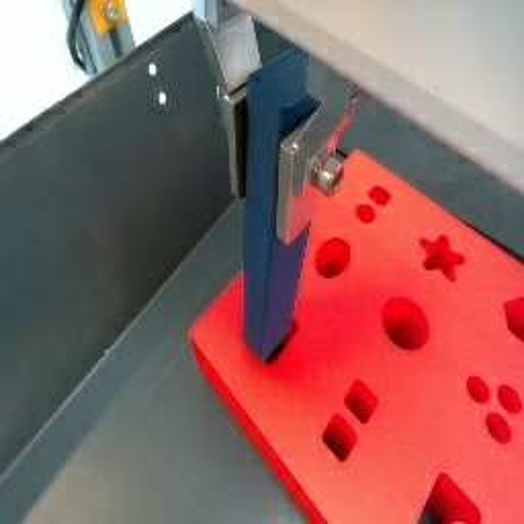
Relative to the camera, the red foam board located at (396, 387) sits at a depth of 22.3cm.
